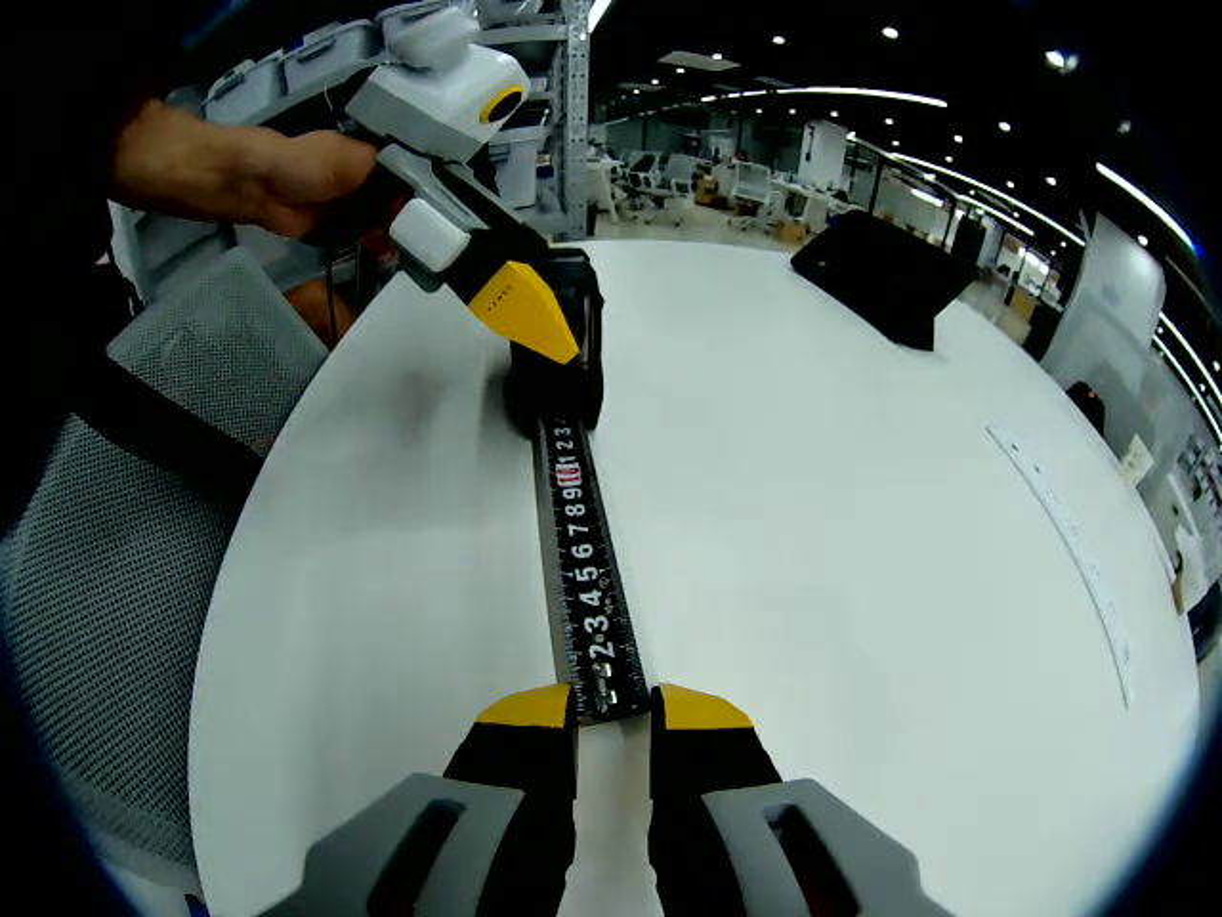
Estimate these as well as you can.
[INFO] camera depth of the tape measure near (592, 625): 124 millimeters
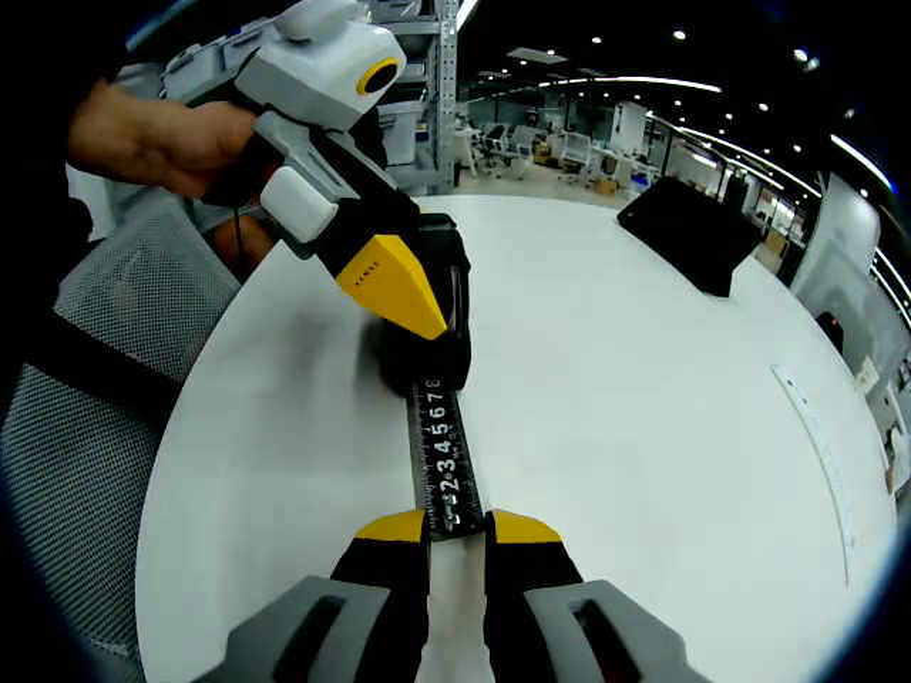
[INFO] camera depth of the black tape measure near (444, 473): 122 millimeters
